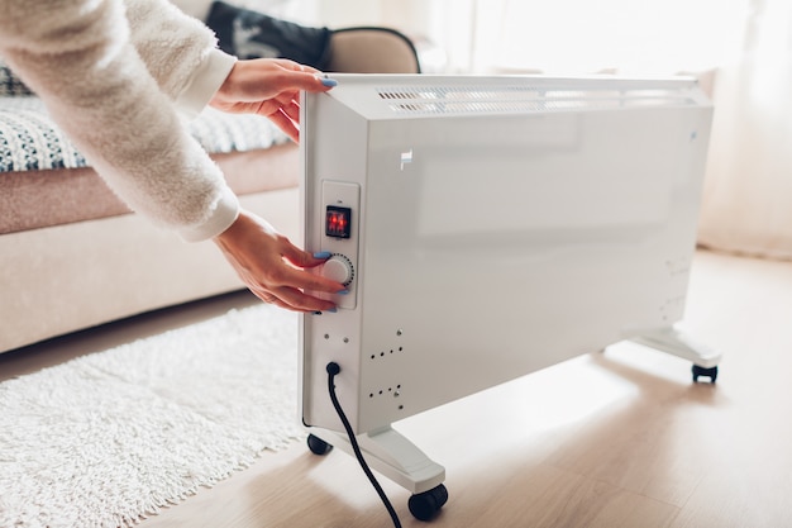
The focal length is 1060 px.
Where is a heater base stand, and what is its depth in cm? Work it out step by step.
Pixel: (391, 457)
Endpoints: (310, 428), (443, 480)
Apparent span = √((443 − 310)² + (480 − 428)²) = 143 px
Actual span ≈ 21.2 cm
Distance = focal length × actual span ÷ apparent span = 1060 × 21.2 ÷ 143 = 157.1 cm
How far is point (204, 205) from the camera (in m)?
1.34
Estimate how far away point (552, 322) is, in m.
1.80
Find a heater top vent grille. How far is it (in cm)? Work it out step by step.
Pixel: (521, 100)
Endpoints: (380, 98), (693, 100)
Apparent span = √((693 − 380)² + (100 − 98)²) = 313 px
Actual span ≈ 48.2 cm
Distance = focal length × actual span ÷ apparent span = 1060 × 48.2 ÷ 313 = 163.2 cm
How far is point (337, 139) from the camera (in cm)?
147.3
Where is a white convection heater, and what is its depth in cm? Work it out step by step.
Pixel: (490, 238)
Endpoints: (300, 345), (710, 113)
Apparent span = √((710 − 300)² + (345 − 113)²) = 471 px
Actual span ≈ 72.5 cm
Distance = focal length × actual span ÷ apparent span = 1060 × 72.5 ÷ 471 = 163.2 cm
